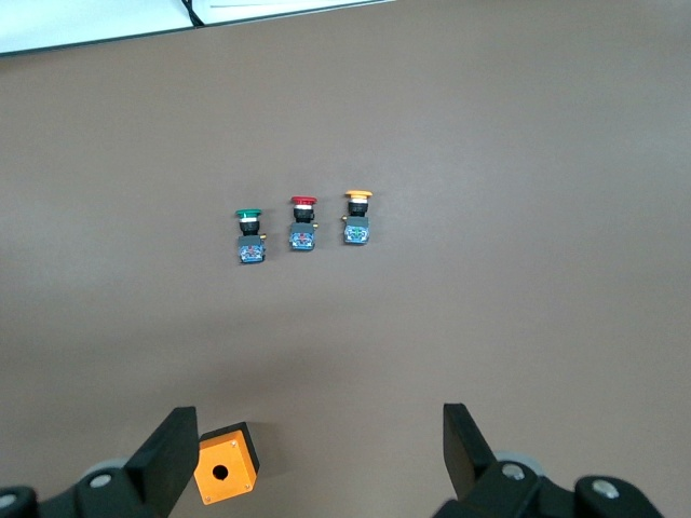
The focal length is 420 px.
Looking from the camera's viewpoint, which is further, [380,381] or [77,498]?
[380,381]

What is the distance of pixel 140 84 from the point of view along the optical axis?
619 mm

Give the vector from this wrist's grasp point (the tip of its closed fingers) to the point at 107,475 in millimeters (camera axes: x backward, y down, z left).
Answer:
(59, -5, 50)

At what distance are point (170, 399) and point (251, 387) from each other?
125 mm

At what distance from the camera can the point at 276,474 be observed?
25.40 inches

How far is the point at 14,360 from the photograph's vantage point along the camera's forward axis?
24.66 inches

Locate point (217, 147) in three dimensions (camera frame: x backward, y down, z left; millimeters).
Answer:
(-625, -170, 196)

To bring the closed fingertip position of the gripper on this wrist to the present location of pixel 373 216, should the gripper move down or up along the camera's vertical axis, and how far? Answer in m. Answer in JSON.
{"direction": "up", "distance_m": 0.127}

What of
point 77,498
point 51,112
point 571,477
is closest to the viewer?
point 77,498

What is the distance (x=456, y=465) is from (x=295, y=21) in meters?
0.657

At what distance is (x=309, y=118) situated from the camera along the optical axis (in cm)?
62.7

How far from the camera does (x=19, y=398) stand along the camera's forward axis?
2.062 feet

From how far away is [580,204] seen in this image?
643 mm

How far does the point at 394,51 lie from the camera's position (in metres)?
0.626

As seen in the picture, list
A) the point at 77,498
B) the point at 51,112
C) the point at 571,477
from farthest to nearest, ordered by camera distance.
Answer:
the point at 571,477
the point at 51,112
the point at 77,498

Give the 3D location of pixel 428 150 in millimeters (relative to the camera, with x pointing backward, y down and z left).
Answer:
(-633, -167, -121)

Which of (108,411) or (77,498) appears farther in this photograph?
(108,411)

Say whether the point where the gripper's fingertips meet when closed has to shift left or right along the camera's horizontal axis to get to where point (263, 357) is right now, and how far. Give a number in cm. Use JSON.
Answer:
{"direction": "left", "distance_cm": 11.8}

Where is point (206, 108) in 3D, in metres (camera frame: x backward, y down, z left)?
(-0.622, -0.228, 0.212)

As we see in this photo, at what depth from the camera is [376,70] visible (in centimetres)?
62.7

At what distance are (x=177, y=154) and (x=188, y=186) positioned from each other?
49 millimetres

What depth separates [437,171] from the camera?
63.5cm

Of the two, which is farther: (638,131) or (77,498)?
(638,131)

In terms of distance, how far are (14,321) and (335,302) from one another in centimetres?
48.5

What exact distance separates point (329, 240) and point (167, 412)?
0.363 meters

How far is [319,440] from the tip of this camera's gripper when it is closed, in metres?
0.530

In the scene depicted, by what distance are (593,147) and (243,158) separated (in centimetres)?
53.6
